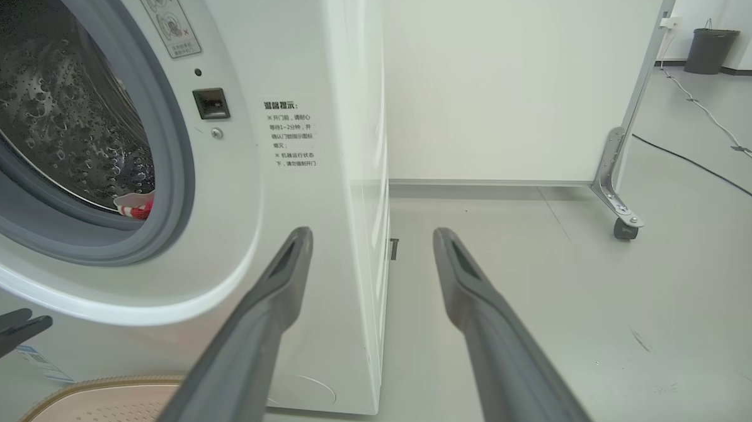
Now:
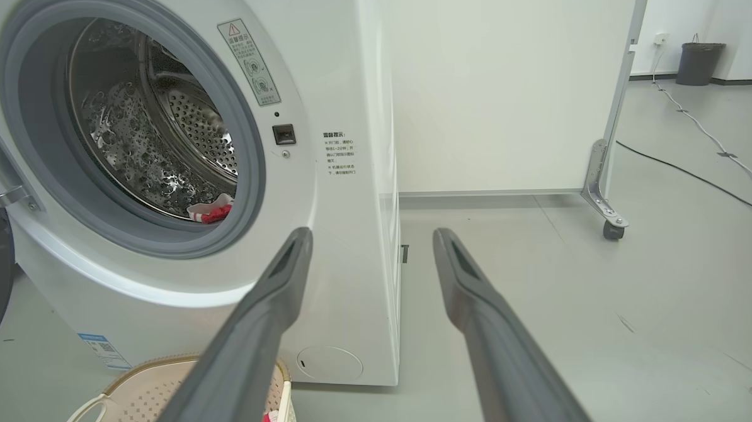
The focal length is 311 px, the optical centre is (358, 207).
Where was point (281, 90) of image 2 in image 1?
[200, 34]
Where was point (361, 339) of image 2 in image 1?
[332, 368]
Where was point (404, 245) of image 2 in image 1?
[394, 239]
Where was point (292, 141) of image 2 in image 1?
[224, 114]
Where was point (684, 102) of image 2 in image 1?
[695, 91]
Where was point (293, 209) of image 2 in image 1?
[236, 208]
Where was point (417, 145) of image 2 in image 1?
[412, 127]
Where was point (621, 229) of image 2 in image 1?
[635, 229]
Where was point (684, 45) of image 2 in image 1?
[696, 31]
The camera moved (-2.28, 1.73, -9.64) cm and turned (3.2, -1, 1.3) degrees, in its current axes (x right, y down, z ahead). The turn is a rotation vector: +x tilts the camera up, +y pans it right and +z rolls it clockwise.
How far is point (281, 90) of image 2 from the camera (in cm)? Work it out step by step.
In image 1: (200, 34)
Lens distortion: small
Without the rotation = (200, 34) rotated by (-3.2, 1, -1.3) degrees = (208, 61)
Parallax in x = 208 - 281 = -73 px
Pixels from centre = 208 - 358 = -150 px
Depth = (focal length * move right - pixels from centre * move ahead) / parallax = (311 * (-2.28) - (-150) * (-9.64)) / (-73) = (-709.08 - 1446) / (-73) = -2155.08 / (-73) = 29.5 cm
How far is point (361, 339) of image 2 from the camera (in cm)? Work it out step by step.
In image 1: (332, 368)
Lens distortion: small
Without the rotation = (332, 368) rotated by (-3.2, 1, -1.3) degrees = (341, 391)
Parallax in y = 391 - 339 = 52 px
Pixels from centre = 391 - 207 = 184 px
Depth = (focal length * move down - pixels from centre * move ahead) / parallax = (311 * 1.73 - 184 * (-9.64)) / 52 = (538.03 - (-1773.76)) / 52 = 2311.79 / 52 = 44.5 cm
